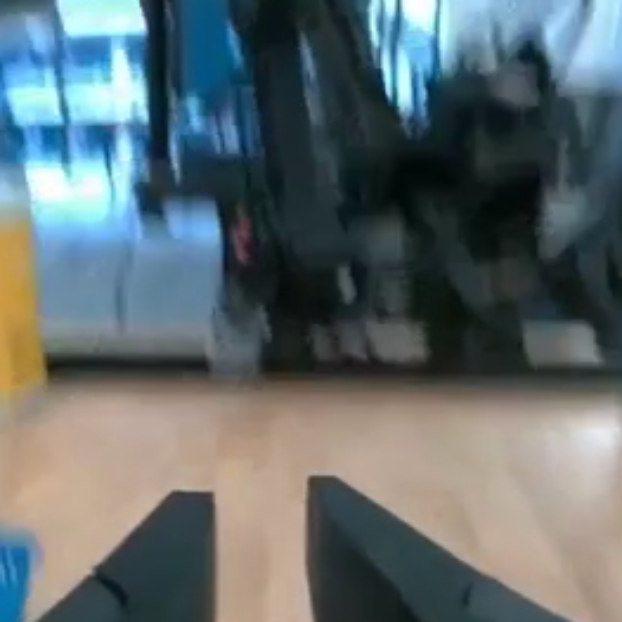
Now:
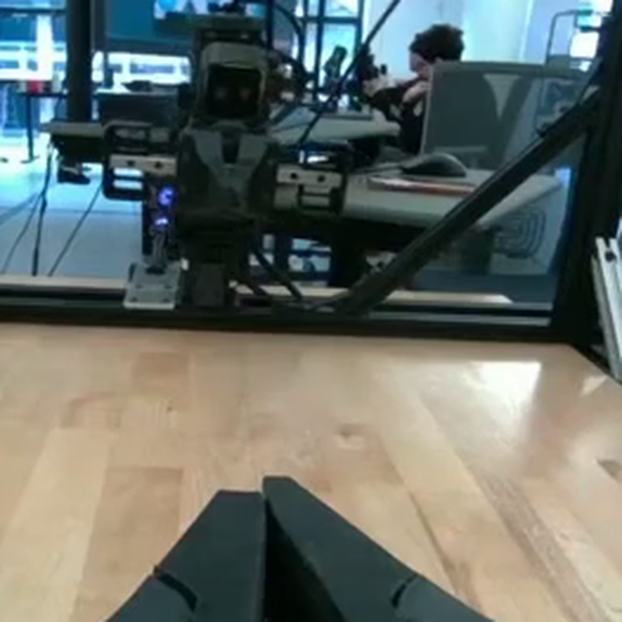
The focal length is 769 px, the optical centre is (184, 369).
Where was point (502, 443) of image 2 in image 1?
[581, 506]
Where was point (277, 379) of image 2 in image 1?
[357, 438]
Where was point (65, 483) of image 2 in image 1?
hidden
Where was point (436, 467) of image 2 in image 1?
[513, 531]
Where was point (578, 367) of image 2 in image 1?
out of view
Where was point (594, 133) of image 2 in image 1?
out of view
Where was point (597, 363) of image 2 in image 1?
out of view
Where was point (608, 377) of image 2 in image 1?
out of view
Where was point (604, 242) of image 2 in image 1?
out of view
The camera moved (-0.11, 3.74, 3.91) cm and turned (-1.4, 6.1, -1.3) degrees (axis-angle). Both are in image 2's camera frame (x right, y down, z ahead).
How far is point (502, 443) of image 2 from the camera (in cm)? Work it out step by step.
Match in image 1: (581, 506)
Lens distortion: small
With the camera's turn undone = (581, 506) rotated by (1.4, -6.1, 1.3) degrees = (478, 488)
Parallax in y = 488 - 443 = 45 px
Pixels from centre = 488 - 369 = 119 px
Depth = (focal length * move down - pixels from centre * move ahead) / parallax = (769 * 3.74 - 119 * 3.91) / 45 = (2876.06 - 465.29) / 45 = 2410.77 / 45 = 53.6 cm
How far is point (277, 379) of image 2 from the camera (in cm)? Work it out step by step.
Match in image 1: (357, 438)
Lens distortion: small
With the camera's turn undone = (357, 438) rotated by (1.4, -6.1, 1.3) degrees = (271, 421)
Parallax in y = 421 - 379 = 42 px
Pixels from centre = 421 - 369 = 52 px
Depth = (focal length * move down - pixels from centre * move ahead) / parallax = (769 * 3.74 - 52 * 3.91) / 42 = (2876.06 - 203.32) / 42 = 2672.74 / 42 = 63.6 cm
